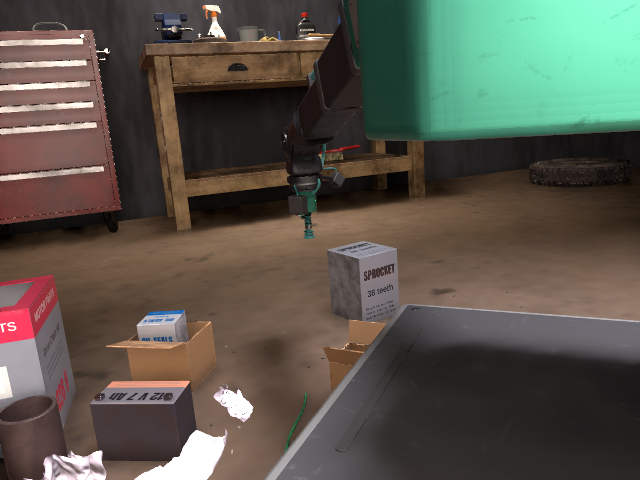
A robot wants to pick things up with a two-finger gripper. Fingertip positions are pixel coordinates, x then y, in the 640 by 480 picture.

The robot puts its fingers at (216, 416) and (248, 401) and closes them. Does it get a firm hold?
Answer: Yes

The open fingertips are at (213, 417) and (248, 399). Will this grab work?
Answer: Yes

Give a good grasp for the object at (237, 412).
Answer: [[215, 417], [252, 402]]

